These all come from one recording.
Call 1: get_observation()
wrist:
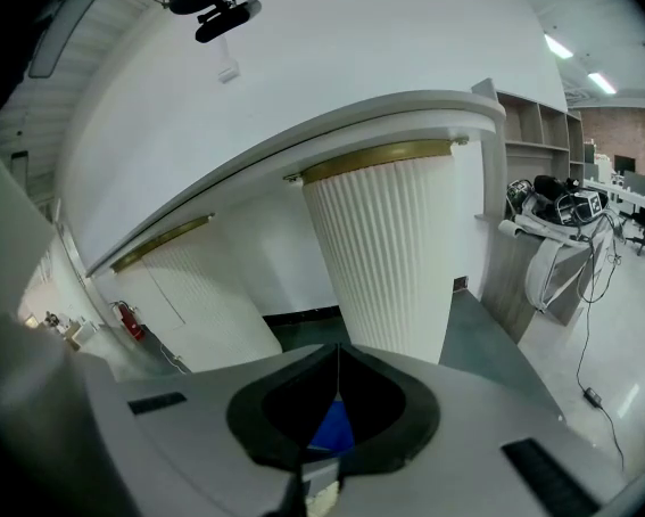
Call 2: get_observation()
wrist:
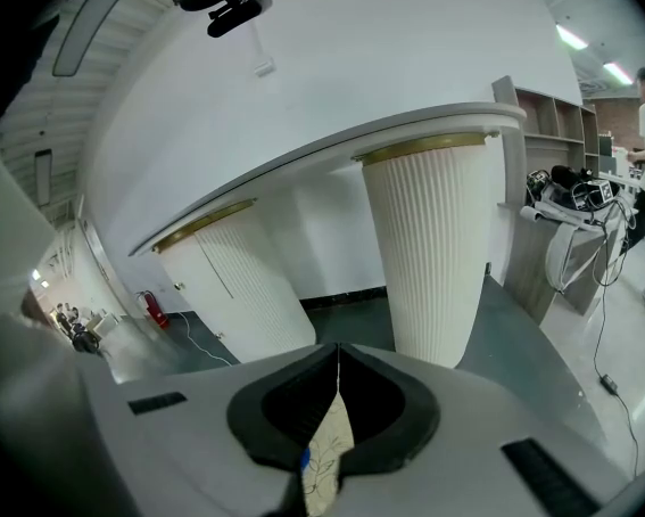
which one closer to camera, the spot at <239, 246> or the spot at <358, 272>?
the spot at <239, 246>
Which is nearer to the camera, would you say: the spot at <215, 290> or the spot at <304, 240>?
the spot at <215, 290>
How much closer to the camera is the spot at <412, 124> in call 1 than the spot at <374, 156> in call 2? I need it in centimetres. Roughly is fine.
18cm
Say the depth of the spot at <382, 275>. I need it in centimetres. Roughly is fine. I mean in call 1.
approx. 25cm
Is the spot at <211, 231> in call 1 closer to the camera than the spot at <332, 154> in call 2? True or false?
false
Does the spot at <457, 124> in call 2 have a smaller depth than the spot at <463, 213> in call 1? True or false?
true
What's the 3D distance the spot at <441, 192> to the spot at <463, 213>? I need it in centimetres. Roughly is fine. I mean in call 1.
approx. 67cm
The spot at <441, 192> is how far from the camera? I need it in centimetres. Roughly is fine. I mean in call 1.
approx. 18cm
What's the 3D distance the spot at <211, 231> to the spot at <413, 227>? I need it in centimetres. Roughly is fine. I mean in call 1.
approx. 62cm
